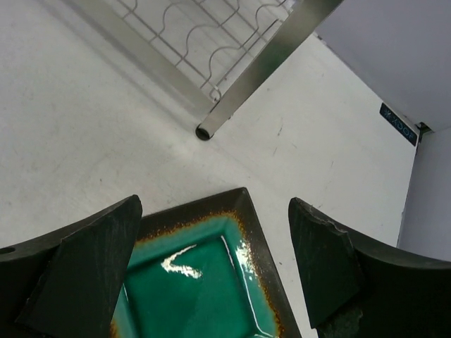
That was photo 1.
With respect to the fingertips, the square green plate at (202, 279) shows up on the left side of the frame.
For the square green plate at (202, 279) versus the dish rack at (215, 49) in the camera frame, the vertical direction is down.
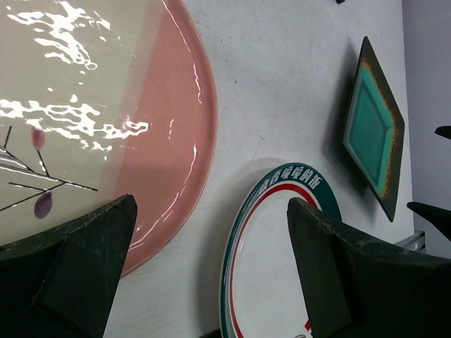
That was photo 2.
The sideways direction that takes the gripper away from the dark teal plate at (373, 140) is left.
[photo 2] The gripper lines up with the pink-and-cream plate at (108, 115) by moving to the left.
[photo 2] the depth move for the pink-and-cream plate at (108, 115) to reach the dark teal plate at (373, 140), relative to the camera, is farther
